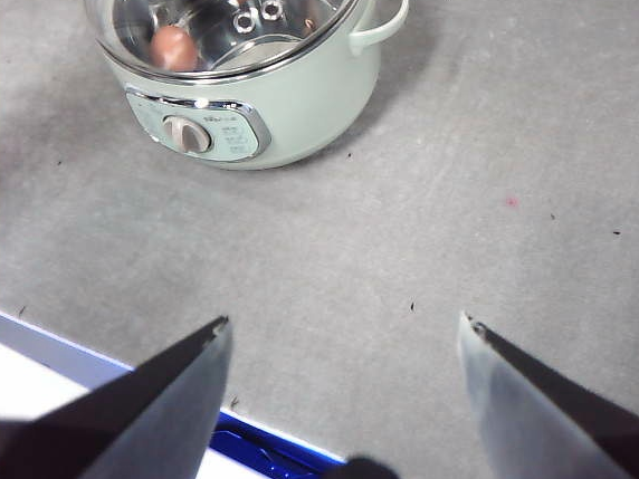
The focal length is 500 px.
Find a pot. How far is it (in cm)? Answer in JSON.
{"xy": [280, 99], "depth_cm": 39.4}
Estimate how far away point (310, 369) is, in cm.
40.5
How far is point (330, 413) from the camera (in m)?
0.389
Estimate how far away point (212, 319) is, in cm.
43.0
